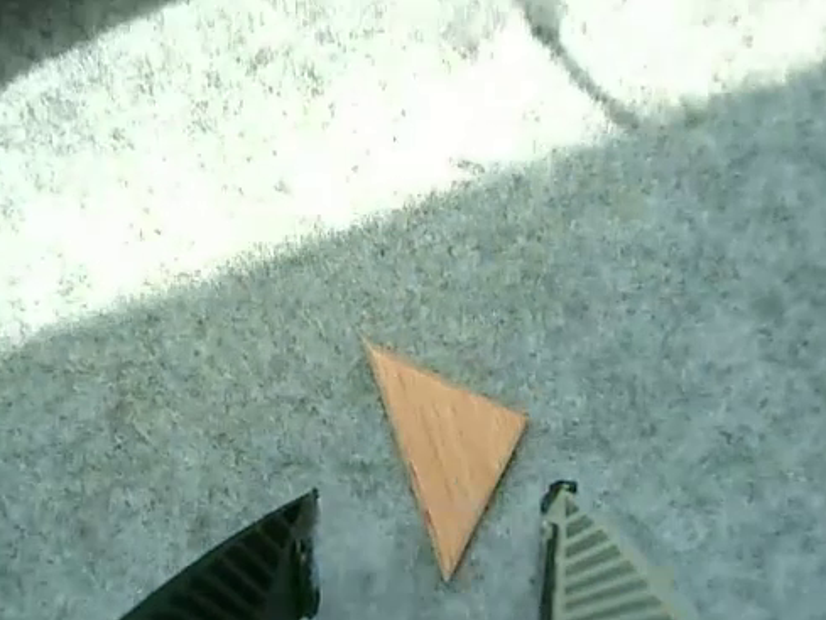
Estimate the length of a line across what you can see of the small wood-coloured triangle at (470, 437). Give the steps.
Actual span ≈ 2.6 cm
Opposite edges: (403, 460), (526, 418)
Span in the image = √((526 − 403)² + (460 − 418)²) = 130 px
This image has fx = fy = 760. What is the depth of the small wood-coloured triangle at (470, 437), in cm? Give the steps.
Depth = focal length × actual span / span in the image = 760 × 2.6 / 130 = 15.2 cm
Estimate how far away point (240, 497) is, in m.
0.165
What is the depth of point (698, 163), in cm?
14.8
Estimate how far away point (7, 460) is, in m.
0.174
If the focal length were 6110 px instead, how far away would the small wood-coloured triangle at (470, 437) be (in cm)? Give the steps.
Depth = focal length × actual span / span in the image = 6110 × 2.6 / 130 = 122.2 cm
